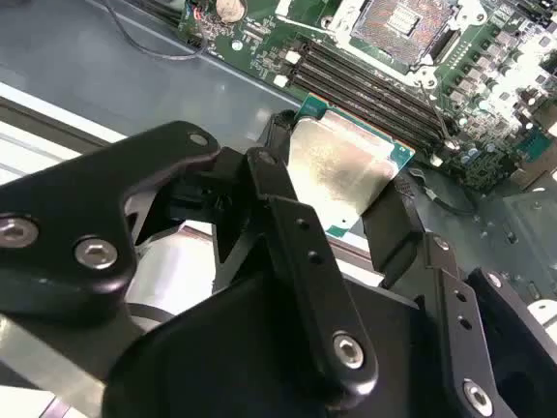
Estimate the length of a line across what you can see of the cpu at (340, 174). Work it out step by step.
True size: about 4.0 cm
Edges: (290, 146), (377, 195)
Apparent size = sqrt((377 - 290)^2 + (195 - 146)^2) = 100 px
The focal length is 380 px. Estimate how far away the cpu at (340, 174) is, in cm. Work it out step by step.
Depth = focal length * true size / apparent size = 380 * 4.0 / 100 = 15.2 cm
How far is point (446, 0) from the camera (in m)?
0.265
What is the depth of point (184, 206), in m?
0.108
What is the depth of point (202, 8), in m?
0.274
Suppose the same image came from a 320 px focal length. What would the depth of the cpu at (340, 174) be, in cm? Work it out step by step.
Depth = focal length * true size / apparent size = 320 * 4.0 / 100 = 12.8 cm
